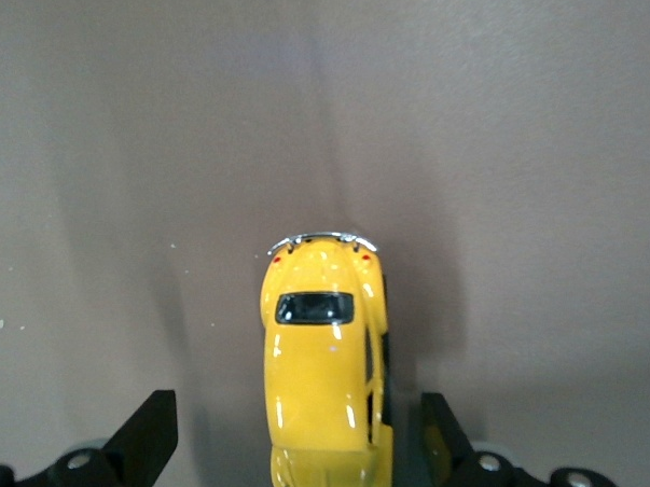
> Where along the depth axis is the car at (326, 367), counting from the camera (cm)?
around 13.9cm
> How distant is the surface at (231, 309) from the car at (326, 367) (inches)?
around 2.2in
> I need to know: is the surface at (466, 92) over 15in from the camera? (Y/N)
N
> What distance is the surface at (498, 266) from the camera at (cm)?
around 15.5cm
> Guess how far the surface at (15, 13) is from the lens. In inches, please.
around 7.0in
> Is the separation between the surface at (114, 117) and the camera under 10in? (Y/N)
Y
